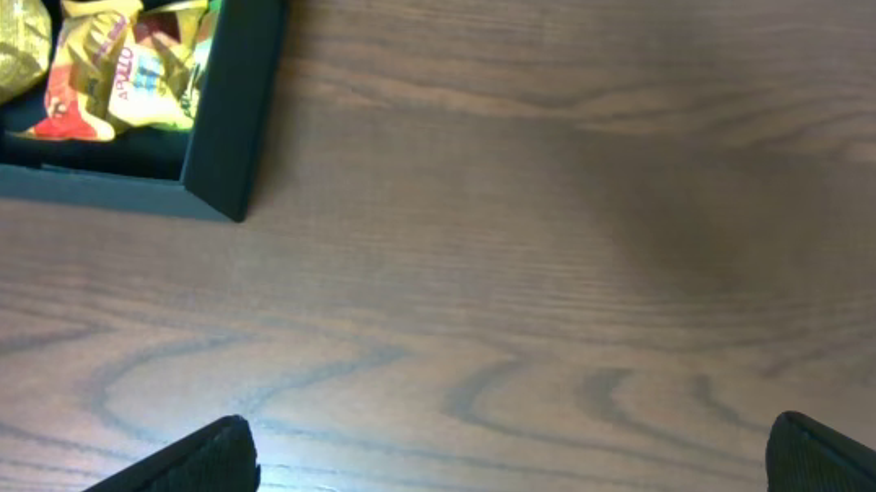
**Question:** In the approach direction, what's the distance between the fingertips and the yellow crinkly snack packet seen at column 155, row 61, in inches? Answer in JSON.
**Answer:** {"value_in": 11.7}

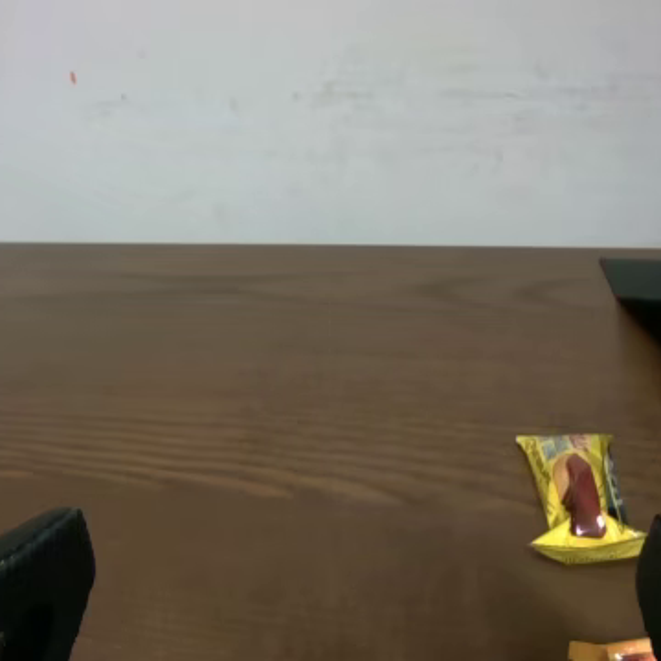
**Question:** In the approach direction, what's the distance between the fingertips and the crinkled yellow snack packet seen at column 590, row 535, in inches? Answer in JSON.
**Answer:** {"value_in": 5.2}

